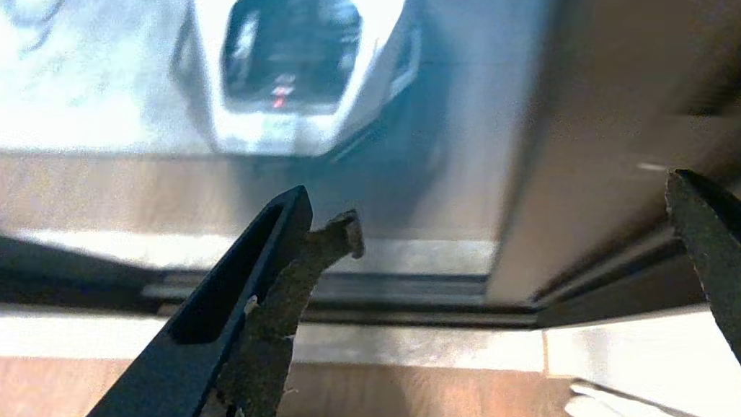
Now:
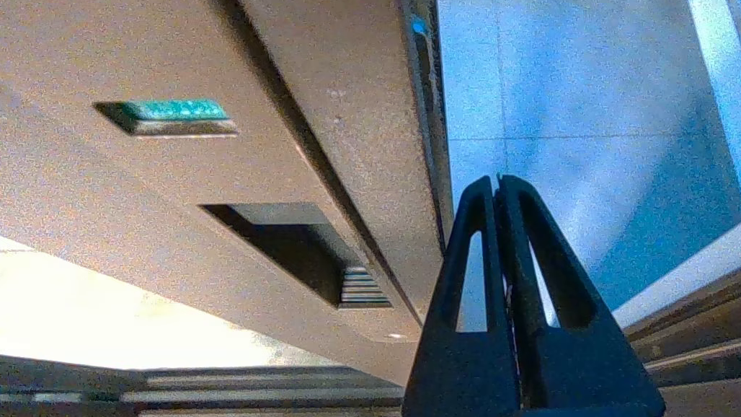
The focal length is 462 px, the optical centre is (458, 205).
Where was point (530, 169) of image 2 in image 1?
hidden
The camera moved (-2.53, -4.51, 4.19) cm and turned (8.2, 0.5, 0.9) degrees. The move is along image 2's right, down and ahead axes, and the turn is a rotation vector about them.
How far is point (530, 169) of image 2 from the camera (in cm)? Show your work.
Match in image 1: hidden, so can't triangulate
Depth ≈ 132.3 cm
